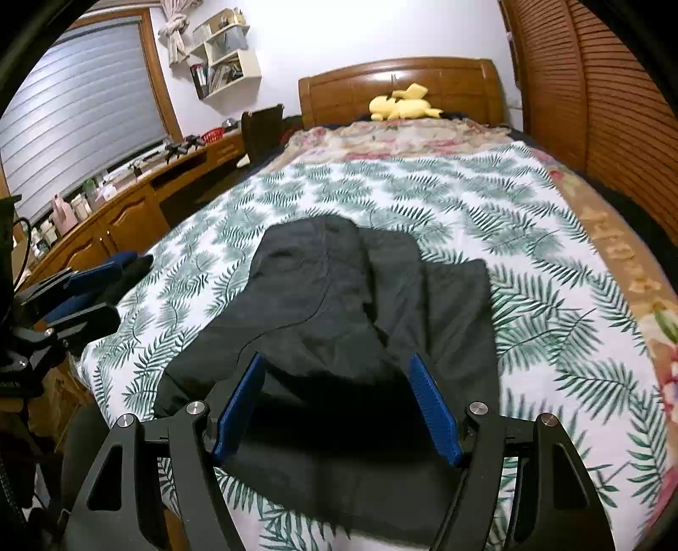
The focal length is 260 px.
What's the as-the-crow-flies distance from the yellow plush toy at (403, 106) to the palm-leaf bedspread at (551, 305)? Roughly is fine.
~1524 mm
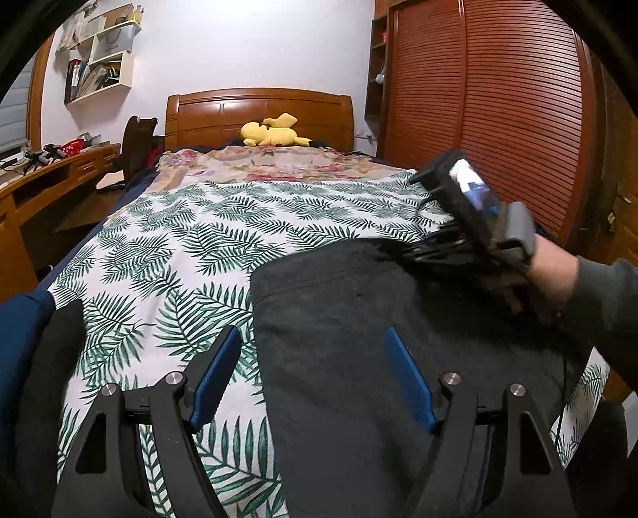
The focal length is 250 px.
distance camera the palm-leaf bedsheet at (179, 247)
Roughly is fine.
~404 mm
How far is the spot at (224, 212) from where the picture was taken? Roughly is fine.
~539 mm
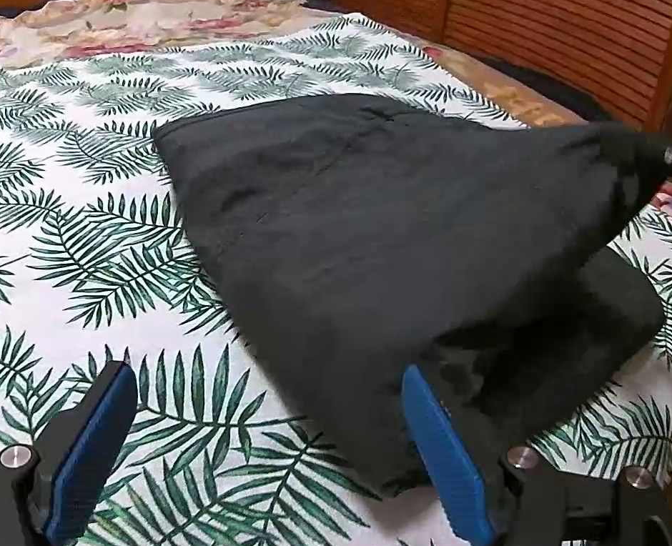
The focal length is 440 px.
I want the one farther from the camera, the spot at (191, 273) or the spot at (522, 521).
the spot at (191, 273)
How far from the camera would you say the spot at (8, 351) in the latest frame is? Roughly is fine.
~226 mm
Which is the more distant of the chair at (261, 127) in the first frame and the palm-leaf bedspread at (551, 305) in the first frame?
the chair
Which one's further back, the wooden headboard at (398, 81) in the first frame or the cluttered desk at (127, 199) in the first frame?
the wooden headboard
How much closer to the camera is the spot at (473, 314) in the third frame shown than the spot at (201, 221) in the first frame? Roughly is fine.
600 mm
